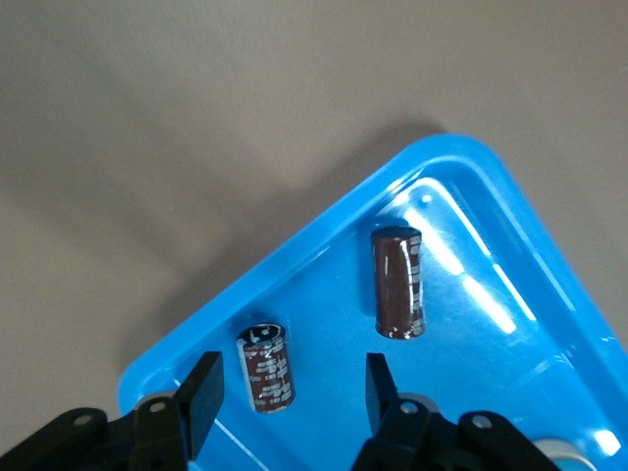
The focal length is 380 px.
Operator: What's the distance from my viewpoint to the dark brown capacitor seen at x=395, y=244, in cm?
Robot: 20.2 centimeters
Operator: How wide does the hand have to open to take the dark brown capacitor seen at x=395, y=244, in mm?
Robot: 24 millimeters
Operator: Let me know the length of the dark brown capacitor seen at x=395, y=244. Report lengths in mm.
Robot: 64 millimeters
